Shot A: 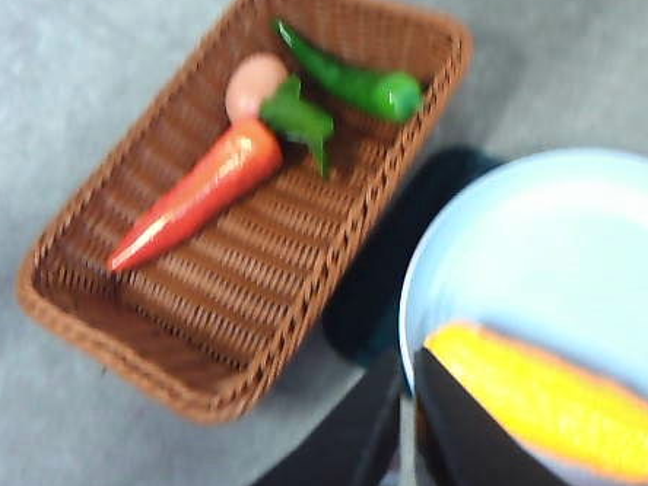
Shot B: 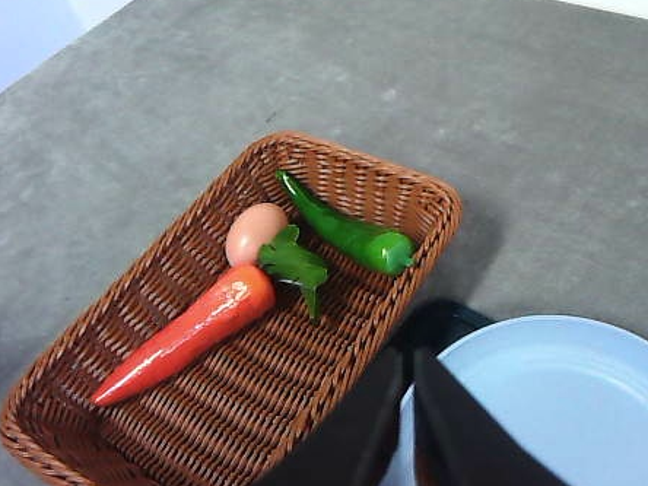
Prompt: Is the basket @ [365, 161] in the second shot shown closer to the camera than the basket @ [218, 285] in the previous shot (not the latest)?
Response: no

